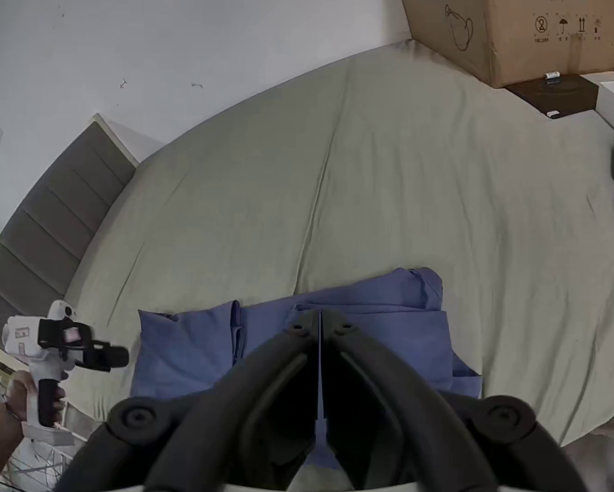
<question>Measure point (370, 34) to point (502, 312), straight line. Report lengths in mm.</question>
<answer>1044 mm.</answer>
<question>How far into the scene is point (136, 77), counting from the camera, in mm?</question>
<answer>842 mm.</answer>
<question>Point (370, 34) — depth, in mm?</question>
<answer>758 mm.</answer>
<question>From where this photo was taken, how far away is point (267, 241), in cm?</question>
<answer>40.5 cm.</answer>
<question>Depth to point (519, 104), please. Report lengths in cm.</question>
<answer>33.8 cm.</answer>
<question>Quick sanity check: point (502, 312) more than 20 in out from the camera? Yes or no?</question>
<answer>No.</answer>
